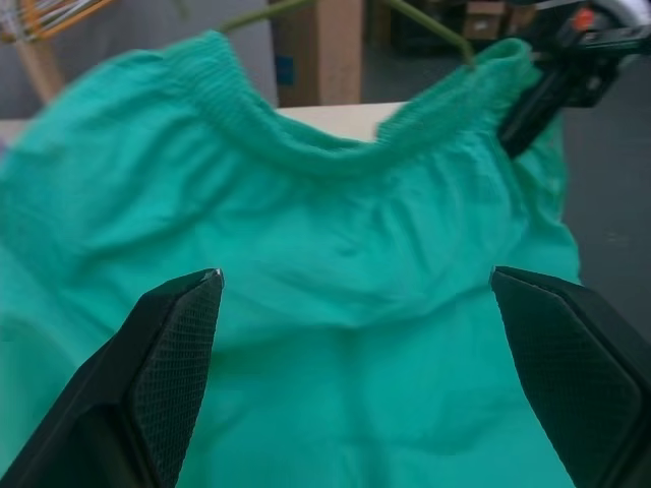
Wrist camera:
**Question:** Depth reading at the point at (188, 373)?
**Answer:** 7.9 cm.

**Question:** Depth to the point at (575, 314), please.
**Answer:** 7.2 cm.

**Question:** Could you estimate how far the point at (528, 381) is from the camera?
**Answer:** 9.2 cm.

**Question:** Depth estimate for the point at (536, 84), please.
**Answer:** 23.2 cm.

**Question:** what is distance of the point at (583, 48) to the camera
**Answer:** 22.0 cm.

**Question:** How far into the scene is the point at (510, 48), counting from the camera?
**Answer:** 23.1 cm.

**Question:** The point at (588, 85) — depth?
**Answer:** 23.2 cm.

